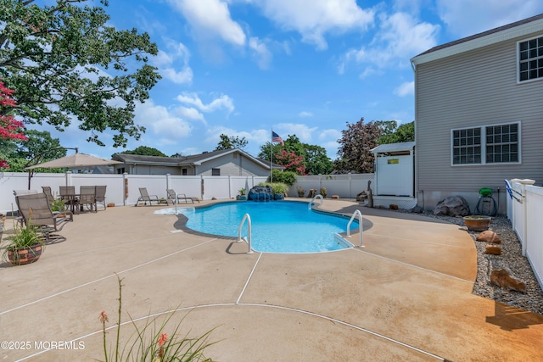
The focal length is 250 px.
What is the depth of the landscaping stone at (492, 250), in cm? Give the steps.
Opposite edges: (485, 250), (501, 250)
True size ≈ 31.3 cm
Size in the image = 501 - 485 = 16 px
Distance from the camera = focal length · true size / size in the image = 250 · 31.3 / 16 = 489.1 cm
